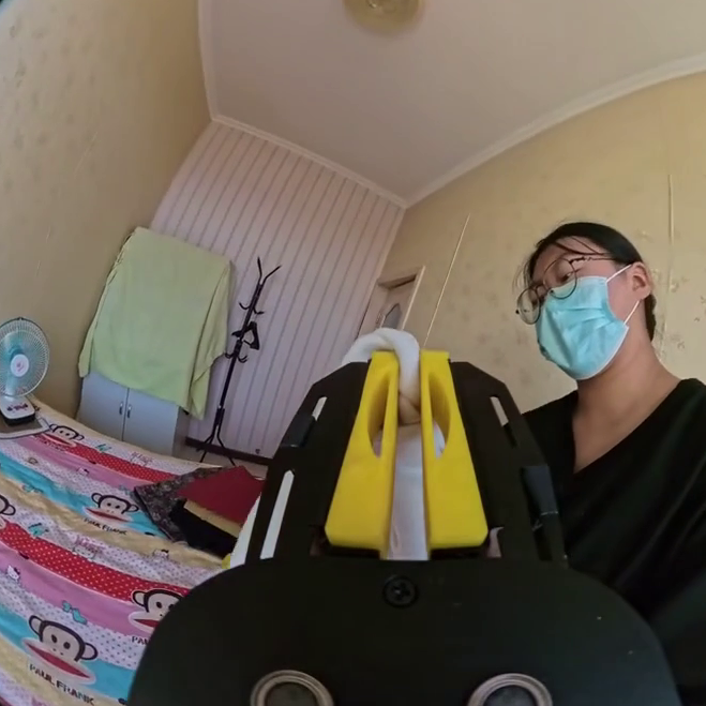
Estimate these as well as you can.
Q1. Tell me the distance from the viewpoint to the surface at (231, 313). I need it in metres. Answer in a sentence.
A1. The distance between the lens and the surface at (231, 313) is 2.25 m.

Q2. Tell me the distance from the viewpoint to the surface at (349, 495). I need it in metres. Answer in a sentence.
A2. The distance between the lens and the surface at (349, 495) is 0.07 m.

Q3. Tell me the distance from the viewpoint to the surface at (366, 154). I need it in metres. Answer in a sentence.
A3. The distance between the lens and the surface at (366, 154) is 2.20 m.

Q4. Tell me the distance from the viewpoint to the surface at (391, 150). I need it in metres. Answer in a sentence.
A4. The distance between the lens and the surface at (391, 150) is 2.06 m.

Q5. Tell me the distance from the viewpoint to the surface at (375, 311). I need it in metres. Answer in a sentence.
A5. The distance between the lens and the surface at (375, 311) is 2.64 m.

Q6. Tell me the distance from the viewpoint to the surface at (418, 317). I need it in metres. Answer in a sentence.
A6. The distance between the lens and the surface at (418, 317) is 1.85 m.

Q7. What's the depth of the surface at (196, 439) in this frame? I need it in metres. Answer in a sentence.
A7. The camera is separated from the surface at (196, 439) by 2.21 m.

